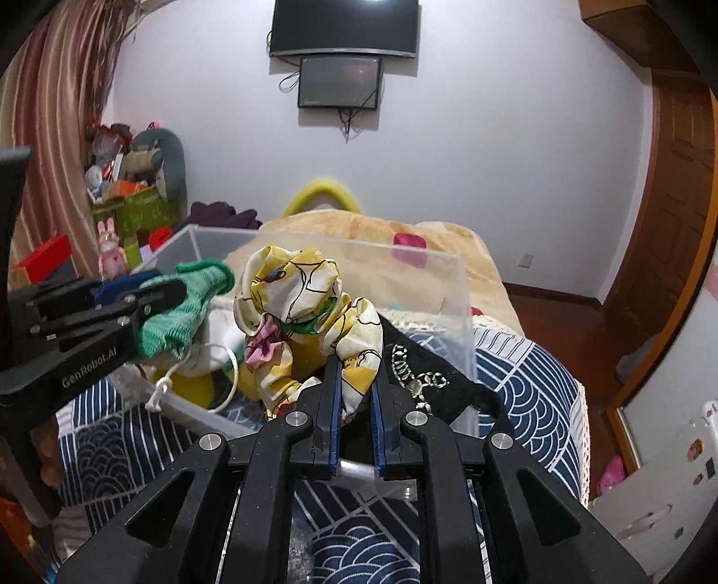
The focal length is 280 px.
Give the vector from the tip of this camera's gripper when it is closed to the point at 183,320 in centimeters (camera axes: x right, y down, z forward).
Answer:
(-9.7, -2.4, 0.9)

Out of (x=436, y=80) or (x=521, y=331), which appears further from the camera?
(x=436, y=80)

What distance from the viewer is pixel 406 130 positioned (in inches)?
46.59

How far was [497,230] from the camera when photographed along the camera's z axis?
141.4 centimetres

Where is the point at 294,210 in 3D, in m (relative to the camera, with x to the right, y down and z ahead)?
(-0.320, -0.494, 1.474)

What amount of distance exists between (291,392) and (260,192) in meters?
1.56

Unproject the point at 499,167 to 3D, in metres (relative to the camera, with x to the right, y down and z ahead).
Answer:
(0.789, -0.700, 1.210)

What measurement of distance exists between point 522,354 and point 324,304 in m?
0.17

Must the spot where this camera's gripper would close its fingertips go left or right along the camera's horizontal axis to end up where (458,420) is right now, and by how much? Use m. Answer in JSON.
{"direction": "right", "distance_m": 0.044}

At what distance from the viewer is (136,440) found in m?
0.14

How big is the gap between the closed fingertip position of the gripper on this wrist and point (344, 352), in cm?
2.5

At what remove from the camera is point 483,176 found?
1.25 m

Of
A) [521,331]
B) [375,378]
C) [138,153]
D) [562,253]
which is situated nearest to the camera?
[375,378]

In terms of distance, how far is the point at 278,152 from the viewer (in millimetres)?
1308

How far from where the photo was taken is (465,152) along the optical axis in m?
1.20

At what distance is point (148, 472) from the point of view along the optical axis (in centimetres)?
12.6

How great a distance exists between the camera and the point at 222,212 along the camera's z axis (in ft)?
2.68

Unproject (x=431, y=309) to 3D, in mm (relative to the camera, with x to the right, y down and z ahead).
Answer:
(66, 9, 224)

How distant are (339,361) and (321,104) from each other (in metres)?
1.38

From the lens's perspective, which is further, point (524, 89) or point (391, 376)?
point (524, 89)

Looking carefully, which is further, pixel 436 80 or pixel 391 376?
pixel 436 80

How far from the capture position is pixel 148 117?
1135 mm

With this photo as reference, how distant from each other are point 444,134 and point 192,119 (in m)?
1.42

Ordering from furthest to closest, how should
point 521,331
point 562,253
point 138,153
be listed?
1. point 562,253
2. point 138,153
3. point 521,331

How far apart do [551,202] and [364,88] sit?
3.983ft

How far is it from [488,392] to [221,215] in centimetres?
90.1

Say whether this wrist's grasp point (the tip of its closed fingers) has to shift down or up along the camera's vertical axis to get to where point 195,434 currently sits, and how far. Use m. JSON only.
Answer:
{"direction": "down", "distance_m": 0.059}
